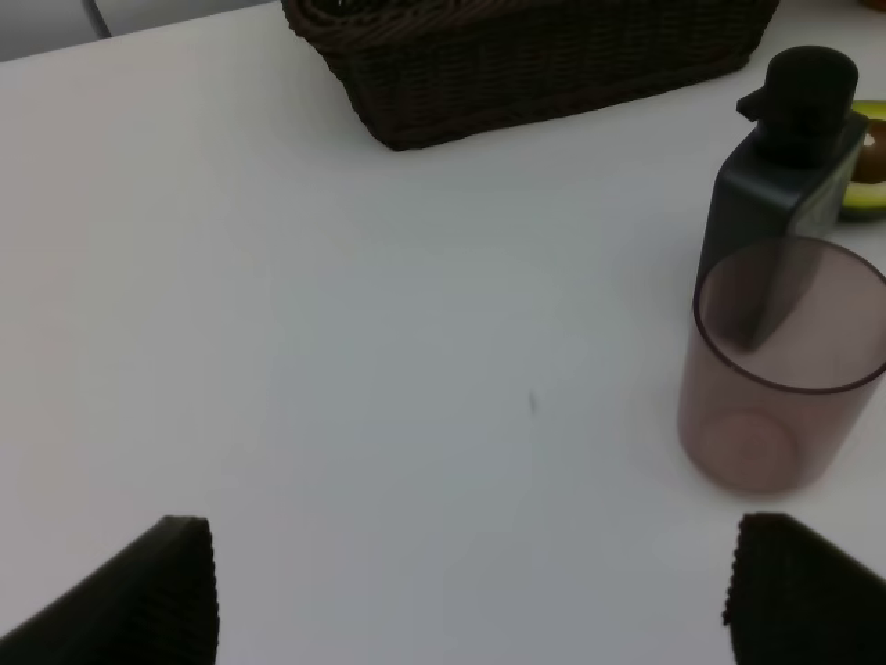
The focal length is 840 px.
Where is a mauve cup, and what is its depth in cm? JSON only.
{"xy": [785, 360], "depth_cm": 36.4}
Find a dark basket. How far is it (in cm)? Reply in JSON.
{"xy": [435, 72], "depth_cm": 46.3}
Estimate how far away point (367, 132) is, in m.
0.52
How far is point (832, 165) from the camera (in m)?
0.34
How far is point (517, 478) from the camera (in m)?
0.38
